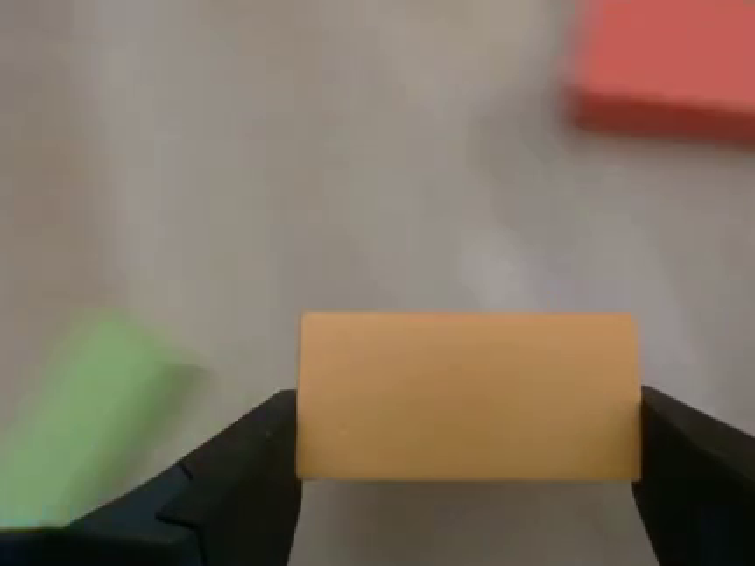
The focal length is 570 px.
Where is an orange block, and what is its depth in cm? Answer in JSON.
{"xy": [466, 395], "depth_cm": 9.5}
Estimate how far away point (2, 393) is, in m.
0.155
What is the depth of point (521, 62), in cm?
15.0
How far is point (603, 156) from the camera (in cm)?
14.1
